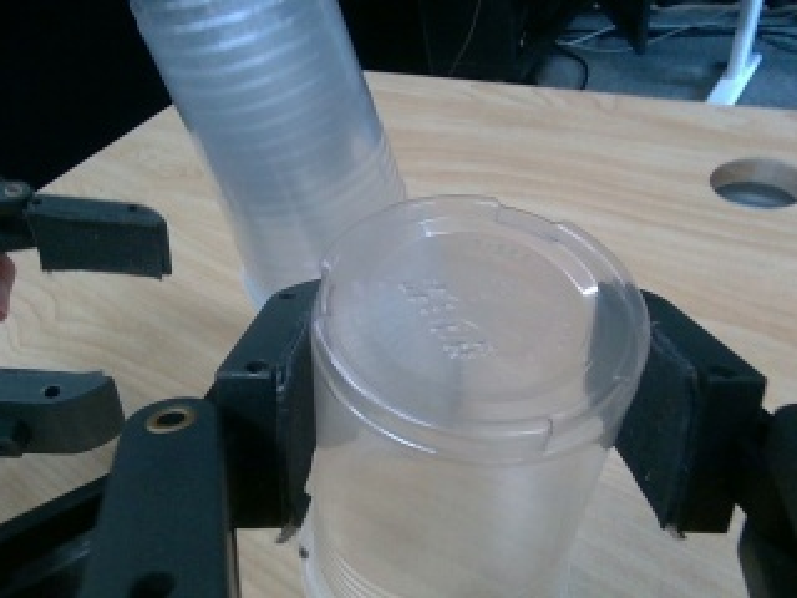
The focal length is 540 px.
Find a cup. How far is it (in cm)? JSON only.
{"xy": [479, 330], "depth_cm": 8.5}
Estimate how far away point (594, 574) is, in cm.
18.9
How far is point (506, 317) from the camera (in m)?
0.086
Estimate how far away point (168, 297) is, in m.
0.350
